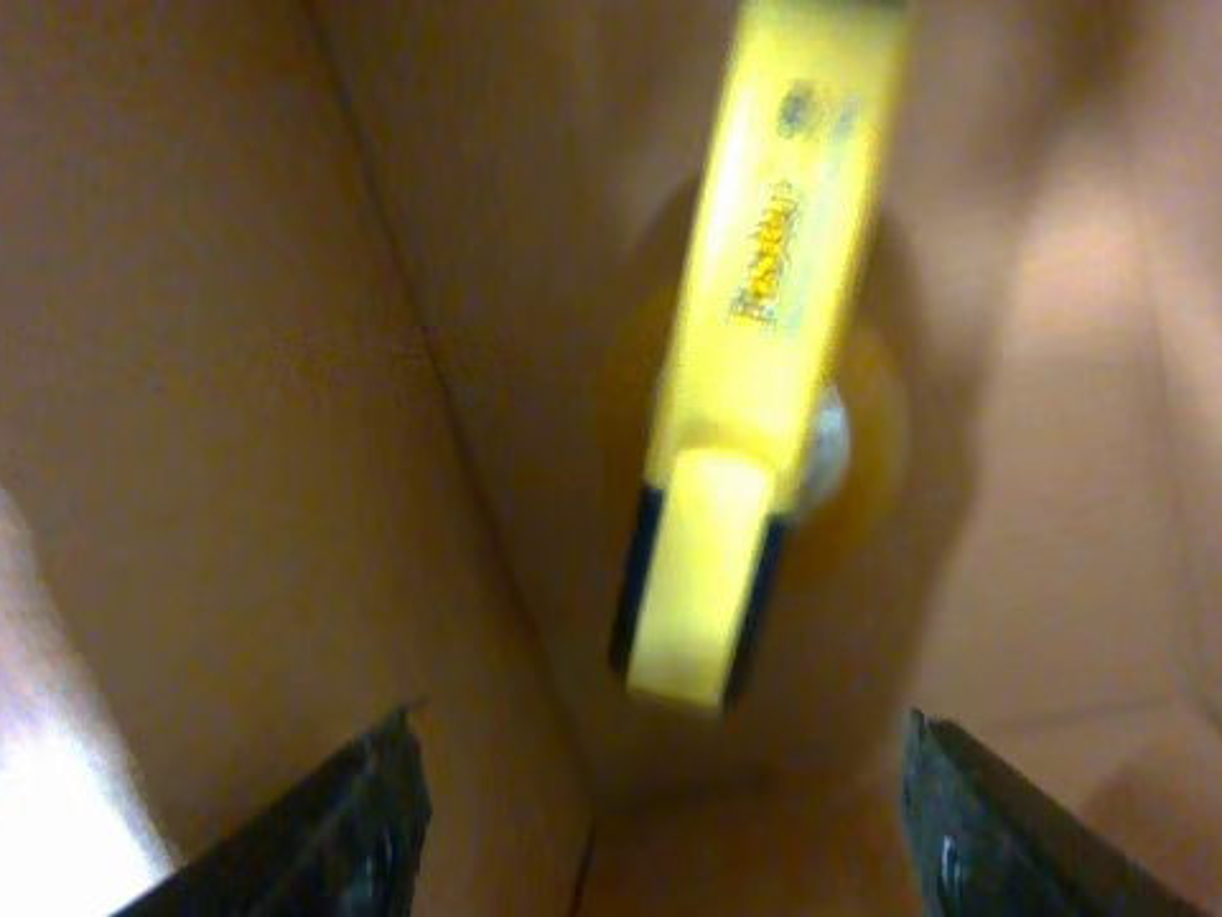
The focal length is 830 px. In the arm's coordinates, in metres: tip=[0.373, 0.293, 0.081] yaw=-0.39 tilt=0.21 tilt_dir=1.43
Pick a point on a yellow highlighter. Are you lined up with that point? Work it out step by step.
Yellow highlighter: at (815, 64)
Going straight down, the gripper lands at: (682, 617)
Offset right in the picture ≈ 0.018 m
Offset up in the picture ≈ 0.083 m
Picture right, in the arm's axes = (cos(yaw), sin(yaw)) = (cos(-0.39), sin(-0.39)) = (0.925, -0.380)
Picture up, in the arm's axes = (-sin(yaw), cos(yaw)) = (0.380, 0.925)
Move = offset right · picture right + offset up · picture up = 0.018 · (0.925, -0.380) + 0.083 · (0.380, 0.925) = (0.048, 0.070) m
Target = tip + move = (0.373, 0.293) + (0.048, 0.070) = (0.421, 0.363) m
Length of the move = √(0.048² + 0.070²) = 0.085 m
Lined up (within 0.02 m)? 0.085 ≥ 0.02, so no
